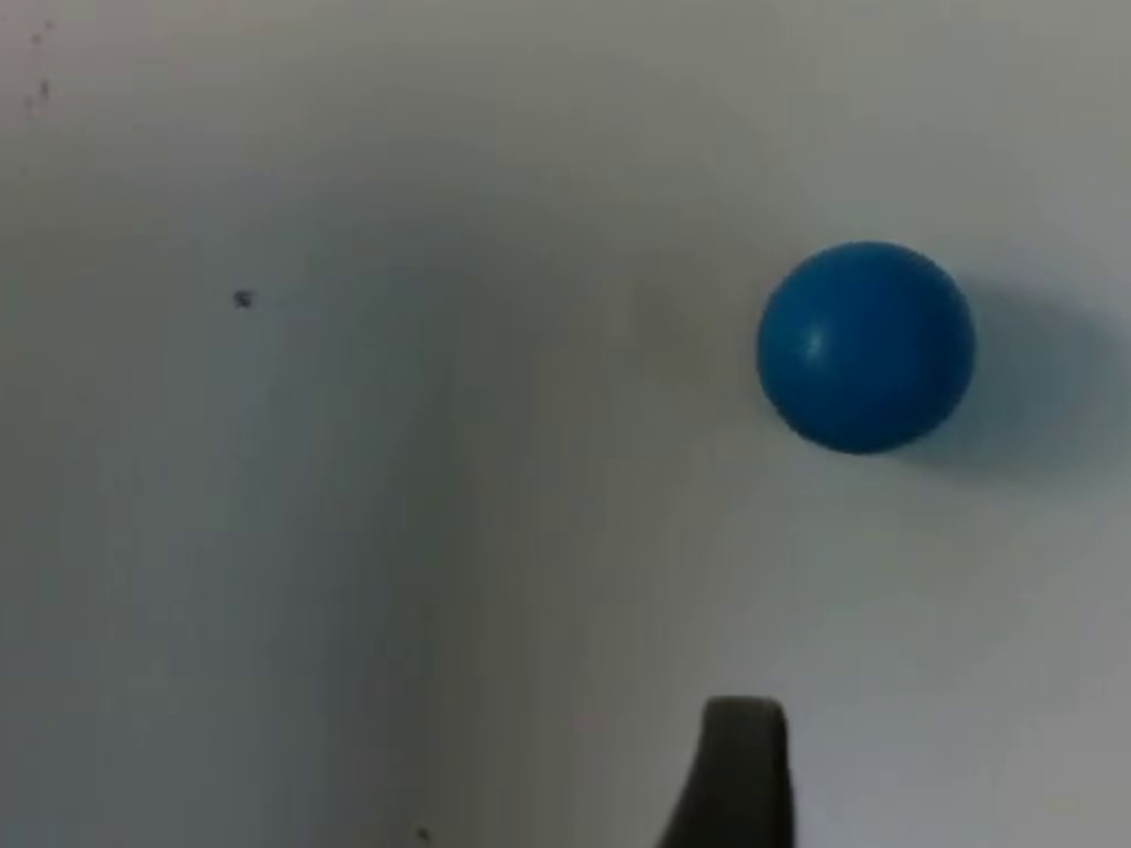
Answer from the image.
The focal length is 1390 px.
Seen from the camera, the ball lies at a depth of 26.9 cm.
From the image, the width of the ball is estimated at 4.3 cm.
